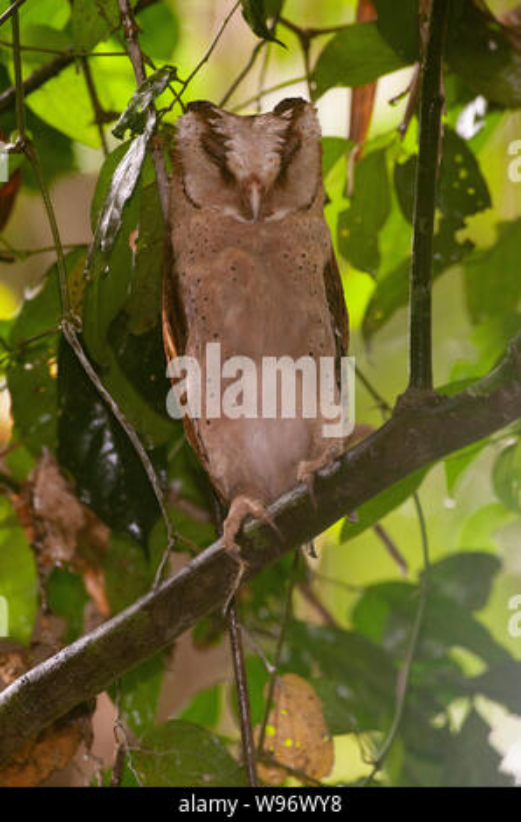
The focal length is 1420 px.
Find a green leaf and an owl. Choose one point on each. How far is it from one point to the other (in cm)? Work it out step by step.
Green leaf: pixel (102, 455), depth ≈ 77.0 cm
Owl: pixel (254, 287), depth ≈ 74.1 cm
Offset across the image ≈ 12.1 cm
Depth offset = 77.0 - 74.1 = 2.9 cm
Total distance = √(offset across the image² + depth offset²) = √(12.1² + 2.9²) = 12.4 cm
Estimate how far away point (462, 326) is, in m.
0.873
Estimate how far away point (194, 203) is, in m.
0.732
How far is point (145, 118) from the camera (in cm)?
64.7
